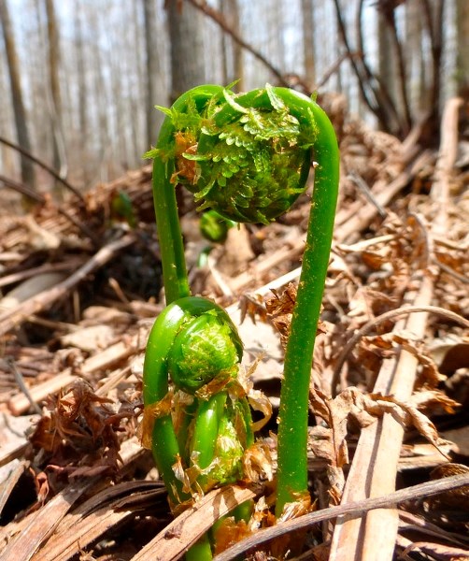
Range to the young fern leaf at [252, 190]? In inches, please.
=> roughly 8.0in
Distance of the green stem at [306, 318] from the lens? In inches, please.
=> roughly 8.4in
The dry brown stalk at [193, 524] — depth? In inches, please.
=> roughly 8.7in
